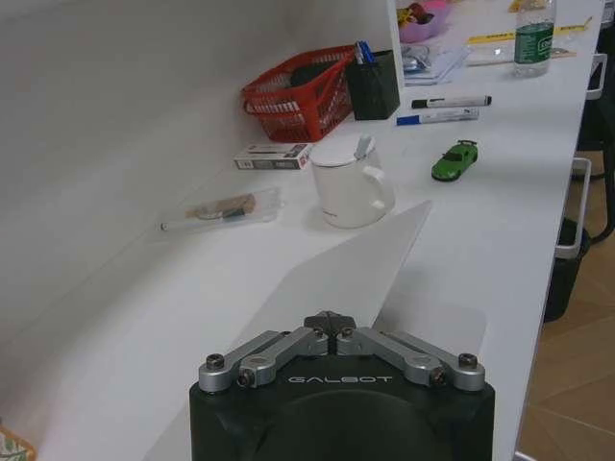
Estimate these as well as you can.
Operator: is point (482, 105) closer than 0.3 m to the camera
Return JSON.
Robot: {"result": false}
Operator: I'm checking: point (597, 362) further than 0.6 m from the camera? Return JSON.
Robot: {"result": true}
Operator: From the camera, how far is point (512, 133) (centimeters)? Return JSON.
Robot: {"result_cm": 57.6}
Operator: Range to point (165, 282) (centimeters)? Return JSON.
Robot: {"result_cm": 51.5}
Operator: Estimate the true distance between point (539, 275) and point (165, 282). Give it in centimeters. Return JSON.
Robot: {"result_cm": 44.4}
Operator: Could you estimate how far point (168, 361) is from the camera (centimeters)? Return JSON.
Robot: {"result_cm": 40.0}
